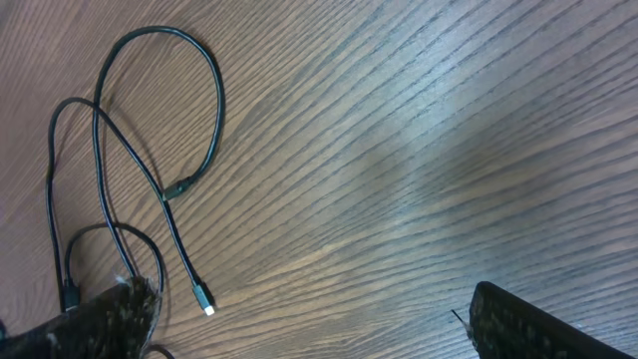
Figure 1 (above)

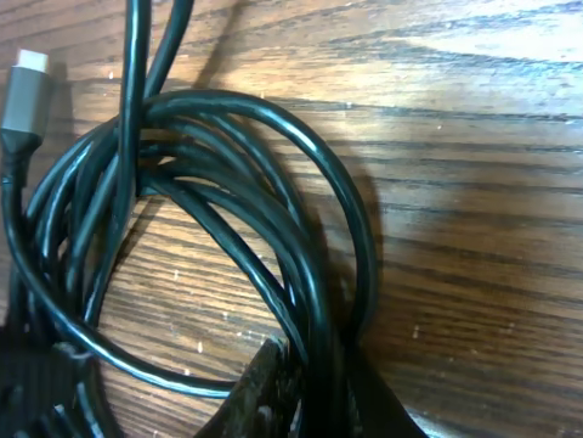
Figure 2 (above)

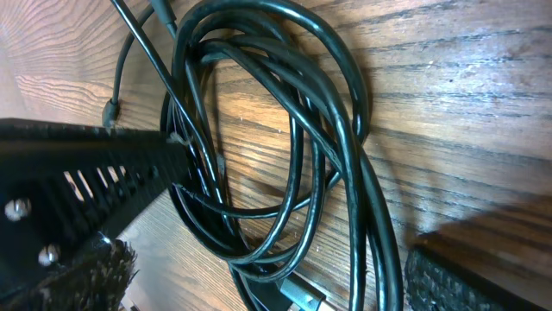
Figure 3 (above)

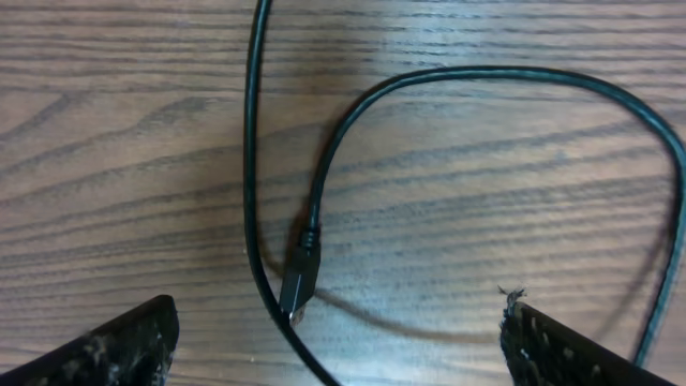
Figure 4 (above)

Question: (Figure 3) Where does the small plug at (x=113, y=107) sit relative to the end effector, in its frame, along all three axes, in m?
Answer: 0.132 m left, 0.011 m up and 0.150 m forward

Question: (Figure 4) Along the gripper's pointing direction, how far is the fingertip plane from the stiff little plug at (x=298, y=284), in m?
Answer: 0.038 m

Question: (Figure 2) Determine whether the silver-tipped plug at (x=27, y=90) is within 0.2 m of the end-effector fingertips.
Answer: yes

